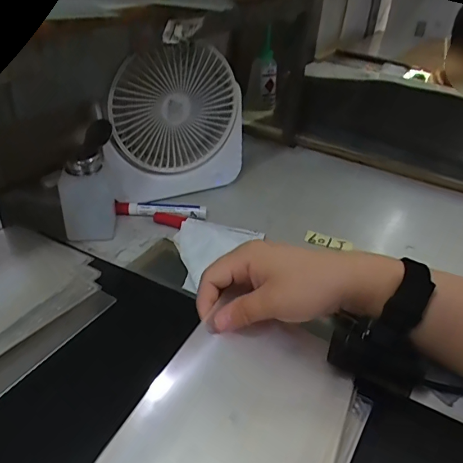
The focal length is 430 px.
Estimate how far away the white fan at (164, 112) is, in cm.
54.2
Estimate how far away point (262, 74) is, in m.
0.82
